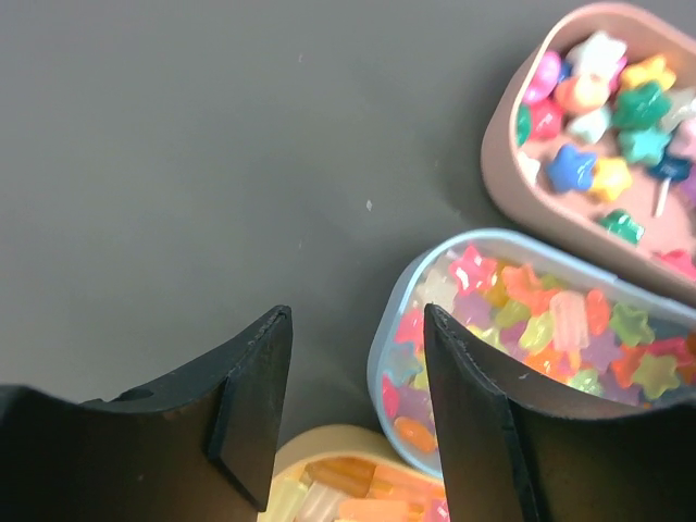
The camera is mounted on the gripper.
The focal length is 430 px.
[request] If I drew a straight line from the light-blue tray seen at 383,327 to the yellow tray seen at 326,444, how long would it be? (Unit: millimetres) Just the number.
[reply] 54
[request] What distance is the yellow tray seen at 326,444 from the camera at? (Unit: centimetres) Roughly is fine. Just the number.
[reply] 17
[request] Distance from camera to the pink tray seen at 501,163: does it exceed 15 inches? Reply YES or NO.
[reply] NO
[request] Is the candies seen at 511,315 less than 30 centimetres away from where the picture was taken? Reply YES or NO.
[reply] YES
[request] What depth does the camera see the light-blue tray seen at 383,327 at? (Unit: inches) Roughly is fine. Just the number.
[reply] 8
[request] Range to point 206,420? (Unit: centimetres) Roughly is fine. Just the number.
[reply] 7
